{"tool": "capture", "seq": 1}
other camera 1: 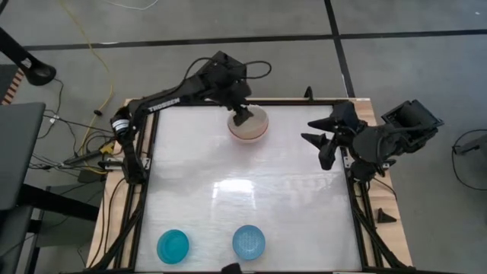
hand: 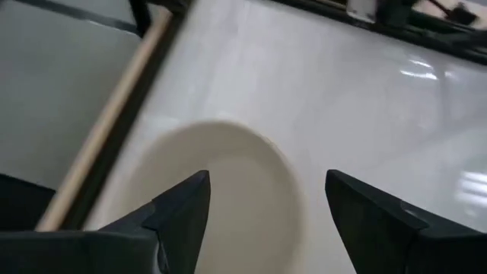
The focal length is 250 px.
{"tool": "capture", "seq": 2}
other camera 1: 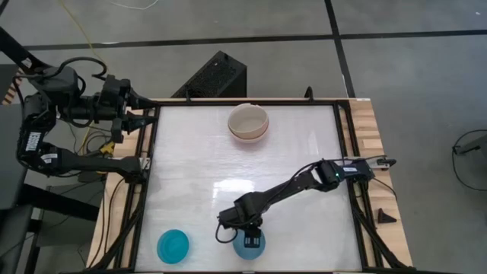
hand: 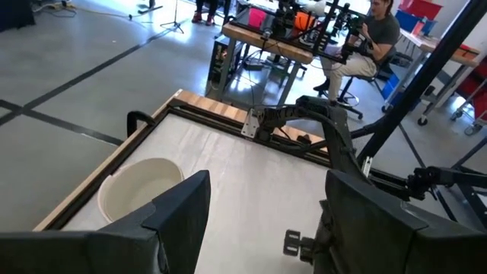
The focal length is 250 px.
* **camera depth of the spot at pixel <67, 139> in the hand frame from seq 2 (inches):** 66.2
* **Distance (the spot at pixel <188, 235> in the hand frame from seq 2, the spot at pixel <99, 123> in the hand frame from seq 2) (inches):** 83.3
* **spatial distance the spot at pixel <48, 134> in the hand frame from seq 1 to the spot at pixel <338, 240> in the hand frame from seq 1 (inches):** 50.1
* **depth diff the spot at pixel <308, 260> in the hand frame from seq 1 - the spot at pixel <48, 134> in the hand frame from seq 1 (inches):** -30.5
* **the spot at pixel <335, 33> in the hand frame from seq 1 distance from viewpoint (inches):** 17.2
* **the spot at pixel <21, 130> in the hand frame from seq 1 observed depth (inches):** 42.9
